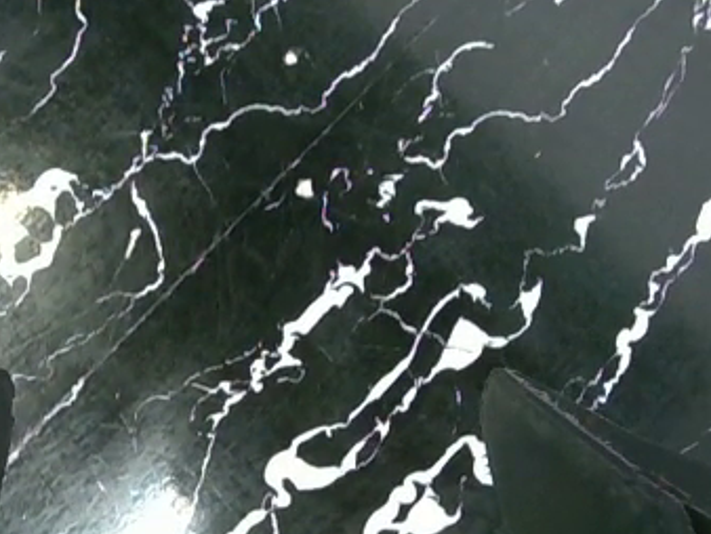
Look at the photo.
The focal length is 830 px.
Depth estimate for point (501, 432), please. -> Roughly 5.7 inches from the viewpoint.
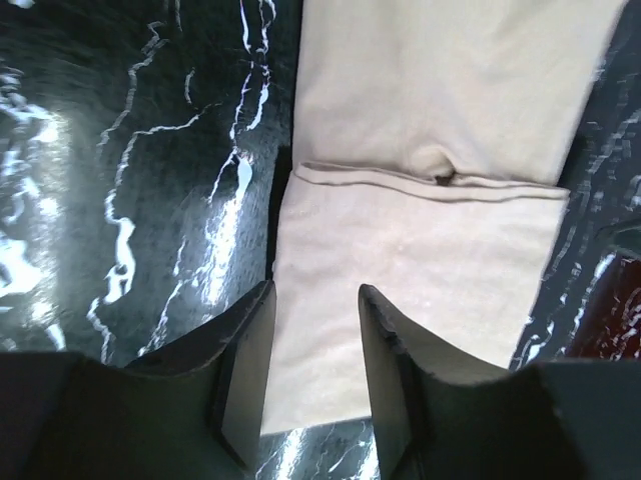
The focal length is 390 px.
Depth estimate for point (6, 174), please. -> Roughly 7.3 inches from the viewpoint.
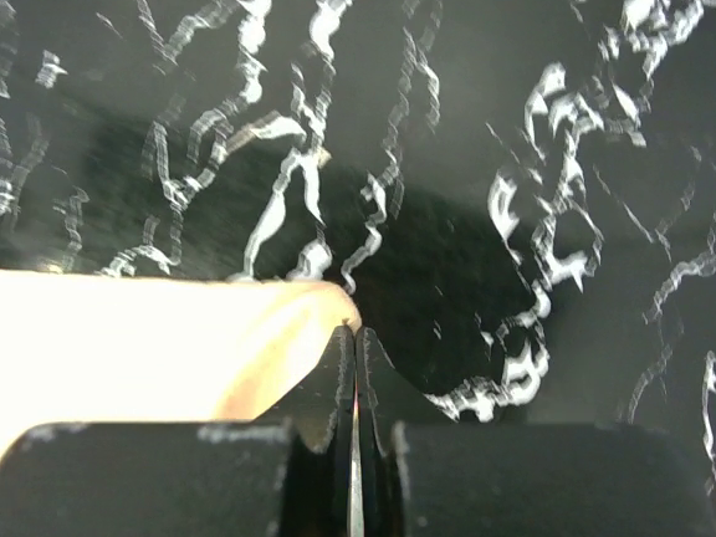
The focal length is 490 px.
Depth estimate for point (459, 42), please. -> Roughly 8.7 inches from the viewpoint.
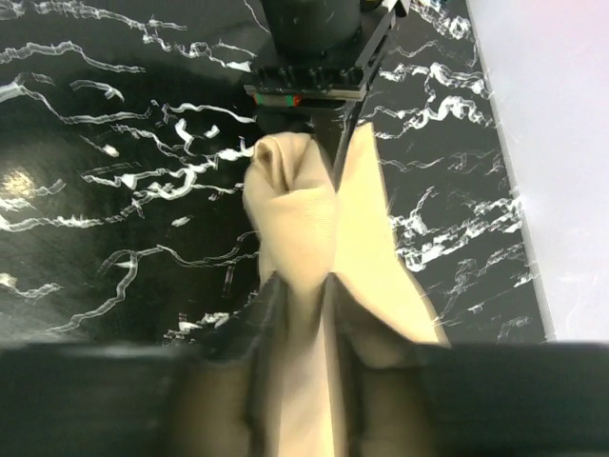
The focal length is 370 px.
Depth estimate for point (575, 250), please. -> Roughly 16.7 inches from the viewpoint.
